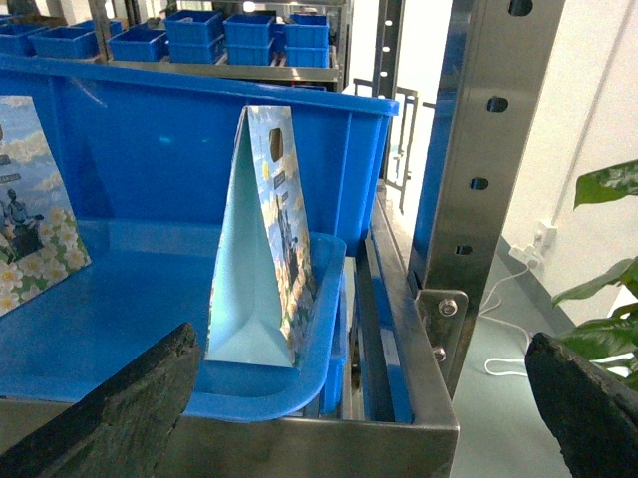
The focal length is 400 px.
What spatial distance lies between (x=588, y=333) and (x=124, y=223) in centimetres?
97.8

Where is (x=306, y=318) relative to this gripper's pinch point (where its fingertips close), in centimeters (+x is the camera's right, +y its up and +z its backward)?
(-2.4, -3.0, -19.8)

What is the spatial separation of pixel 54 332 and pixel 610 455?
1.060 feet

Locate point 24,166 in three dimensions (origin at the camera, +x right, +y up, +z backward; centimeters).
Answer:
(-24.5, 6.6, -32.1)

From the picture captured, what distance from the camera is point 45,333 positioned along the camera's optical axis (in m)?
0.281

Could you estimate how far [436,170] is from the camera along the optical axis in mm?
274

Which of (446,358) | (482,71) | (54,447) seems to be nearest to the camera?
(54,447)

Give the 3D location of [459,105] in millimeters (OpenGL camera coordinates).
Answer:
(79, 86, -239)

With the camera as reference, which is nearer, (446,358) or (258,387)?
(258,387)

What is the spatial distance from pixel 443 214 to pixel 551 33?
0.394 feet

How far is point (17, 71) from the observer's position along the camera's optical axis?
0.375 m

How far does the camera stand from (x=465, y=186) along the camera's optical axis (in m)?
0.264

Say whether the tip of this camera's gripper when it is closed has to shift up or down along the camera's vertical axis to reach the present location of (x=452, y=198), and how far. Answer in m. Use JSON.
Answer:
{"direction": "up", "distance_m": 0.056}

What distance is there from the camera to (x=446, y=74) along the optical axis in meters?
0.254

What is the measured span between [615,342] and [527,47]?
89.8cm

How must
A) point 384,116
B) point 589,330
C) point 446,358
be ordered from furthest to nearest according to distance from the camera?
point 589,330 > point 384,116 > point 446,358

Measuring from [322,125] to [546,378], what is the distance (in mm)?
339

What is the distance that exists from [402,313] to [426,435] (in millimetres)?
103

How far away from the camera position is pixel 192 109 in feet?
1.263

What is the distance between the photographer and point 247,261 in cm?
24.0

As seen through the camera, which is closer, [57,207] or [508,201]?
[508,201]

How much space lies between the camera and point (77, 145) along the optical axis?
1.315 feet

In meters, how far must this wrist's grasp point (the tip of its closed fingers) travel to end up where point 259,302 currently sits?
0.158

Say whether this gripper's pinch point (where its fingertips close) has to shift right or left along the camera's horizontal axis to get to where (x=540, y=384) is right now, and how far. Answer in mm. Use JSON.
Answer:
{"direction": "right", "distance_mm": 40}

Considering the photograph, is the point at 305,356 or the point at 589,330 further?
the point at 589,330

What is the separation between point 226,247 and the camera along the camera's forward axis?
229 millimetres

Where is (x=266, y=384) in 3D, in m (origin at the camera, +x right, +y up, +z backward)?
(-0.037, -0.084, -0.244)
